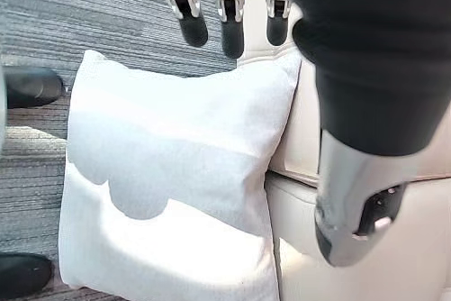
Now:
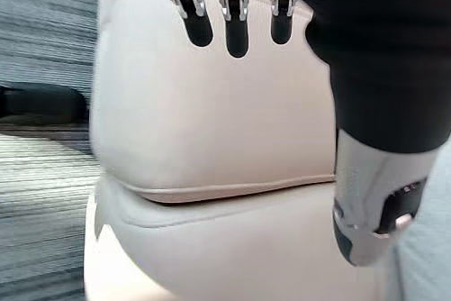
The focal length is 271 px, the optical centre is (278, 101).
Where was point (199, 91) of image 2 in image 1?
hidden
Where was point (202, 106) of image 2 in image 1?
hidden
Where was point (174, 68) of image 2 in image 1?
hidden
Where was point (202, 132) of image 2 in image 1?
hidden
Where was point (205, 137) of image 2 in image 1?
hidden
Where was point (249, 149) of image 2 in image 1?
hidden
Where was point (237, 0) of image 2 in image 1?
on the gripper
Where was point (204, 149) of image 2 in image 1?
hidden
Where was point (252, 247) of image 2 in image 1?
hidden
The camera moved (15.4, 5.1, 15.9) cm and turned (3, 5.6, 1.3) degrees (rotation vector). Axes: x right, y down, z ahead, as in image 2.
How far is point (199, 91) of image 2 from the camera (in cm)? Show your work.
In image 1: hidden, so can't triangulate
Depth ≈ 21.8 cm
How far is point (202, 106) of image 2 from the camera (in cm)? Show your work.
In image 1: hidden, so can't triangulate
Depth ≈ 21.7 cm
